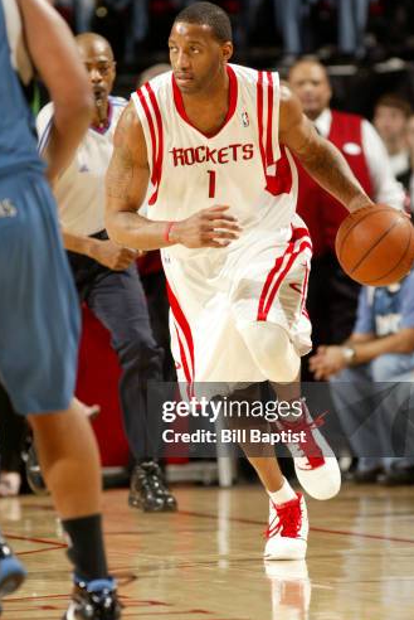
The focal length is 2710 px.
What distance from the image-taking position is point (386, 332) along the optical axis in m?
16.2

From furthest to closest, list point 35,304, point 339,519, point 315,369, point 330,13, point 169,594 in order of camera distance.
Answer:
point 330,13, point 315,369, point 339,519, point 169,594, point 35,304

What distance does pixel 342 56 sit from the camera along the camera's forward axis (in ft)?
71.0

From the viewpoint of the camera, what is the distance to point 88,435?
21.3 ft

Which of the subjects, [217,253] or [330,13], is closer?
[217,253]

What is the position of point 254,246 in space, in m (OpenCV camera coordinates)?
(0.18, -0.24, 10.15)

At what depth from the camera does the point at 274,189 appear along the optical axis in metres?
10.3

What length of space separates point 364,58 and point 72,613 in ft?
50.7

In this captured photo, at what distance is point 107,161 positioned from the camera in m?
13.4

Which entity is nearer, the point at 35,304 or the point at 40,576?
the point at 35,304

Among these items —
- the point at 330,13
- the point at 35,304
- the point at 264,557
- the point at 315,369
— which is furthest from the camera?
the point at 330,13

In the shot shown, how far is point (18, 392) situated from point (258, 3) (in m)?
16.3

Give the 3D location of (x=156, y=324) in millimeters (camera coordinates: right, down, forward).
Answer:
(-293, 84, 15766)

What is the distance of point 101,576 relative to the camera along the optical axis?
6.45 m

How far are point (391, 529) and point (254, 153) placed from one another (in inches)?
90.2

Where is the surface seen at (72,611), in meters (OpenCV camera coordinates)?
(-0.32, 0.72, 6.48)

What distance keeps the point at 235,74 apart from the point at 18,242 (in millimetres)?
4186

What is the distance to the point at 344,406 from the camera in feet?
53.6

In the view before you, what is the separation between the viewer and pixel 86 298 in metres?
13.8

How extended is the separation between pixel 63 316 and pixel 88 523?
0.52 meters

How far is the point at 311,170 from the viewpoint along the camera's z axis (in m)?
10.2

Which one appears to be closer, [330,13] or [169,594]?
[169,594]

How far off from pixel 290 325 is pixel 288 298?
149mm
